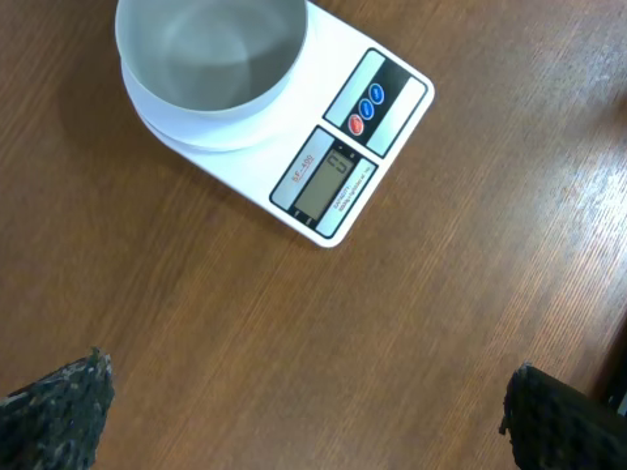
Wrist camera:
How much further along its pointing direction must the tool tip go to reach the level of the scale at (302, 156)?
(A) 94.5 centimetres (B) 23.7 centimetres (C) 47.3 centimetres (D) 11.9 centimetres
Answer: B
How far from the tips of my gripper is the display?
(A) 7.4 centimetres (B) 13.1 centimetres (C) 23.1 centimetres
Answer: C
Could you work out how far sideways the hand must move to line up with the scale?
Answer: 0.9 centimetres left
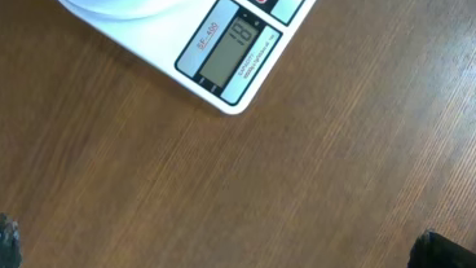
How much further along its pointing direction must the tool tip go to reach the level of the scale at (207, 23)?
(A) 247.7 centimetres (B) 23.7 centimetres (C) 51.8 centimetres (D) 113.3 centimetres
Answer: B
How far from the tips of my gripper is the display at (233, 45)?
(A) 23.3 centimetres (B) 16.0 centimetres
Answer: A
Could you work out how far sideways the hand must move to line up with the scale?
Answer: 0.9 centimetres left
